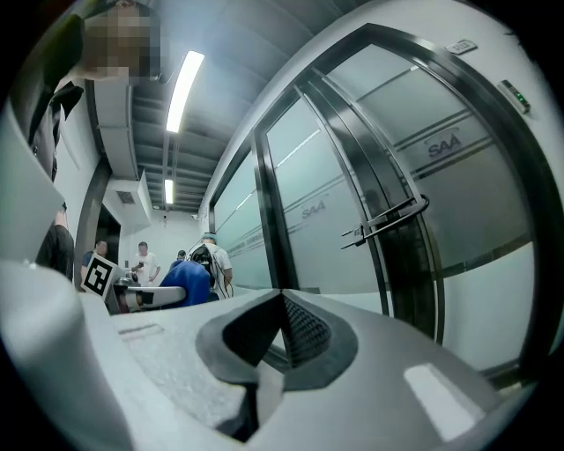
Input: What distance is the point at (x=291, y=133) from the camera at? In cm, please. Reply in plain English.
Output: Maybe 105.6 centimetres.
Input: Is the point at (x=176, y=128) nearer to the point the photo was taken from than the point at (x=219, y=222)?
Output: Yes.
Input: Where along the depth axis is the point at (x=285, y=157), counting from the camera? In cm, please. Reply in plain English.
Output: Roughly 108.8 centimetres.
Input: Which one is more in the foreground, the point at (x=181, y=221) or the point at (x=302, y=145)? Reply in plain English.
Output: The point at (x=302, y=145) is in front.
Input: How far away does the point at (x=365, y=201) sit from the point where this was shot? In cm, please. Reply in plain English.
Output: About 62.3 centimetres.
